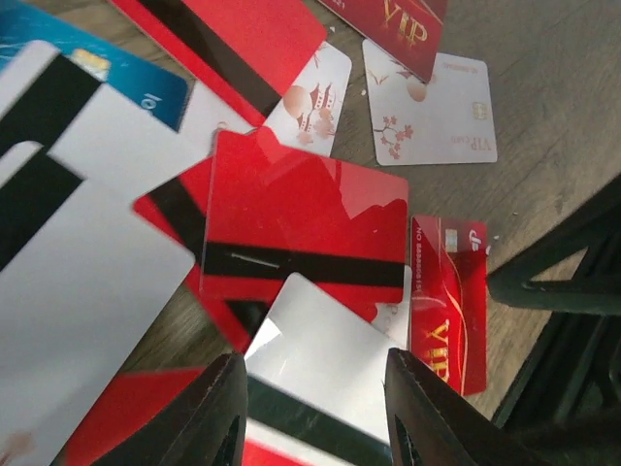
Question: Which of the red card at (246, 48) or the white card at (303, 120) would a wiper moving upward from the image's bottom border reach sooner?
Answer: The white card

Question: If a sheet were pulled sideways across the picture so it covered the blue card at (160, 91) before the white card at (303, 120), which side would it come from, left or right?
Answer: Left

Question: A person stands opposite the camera, facing it. Is 'reach left from the white card at (303, 120)' the right advice for getting the blue card at (160, 91)?
Answer: No

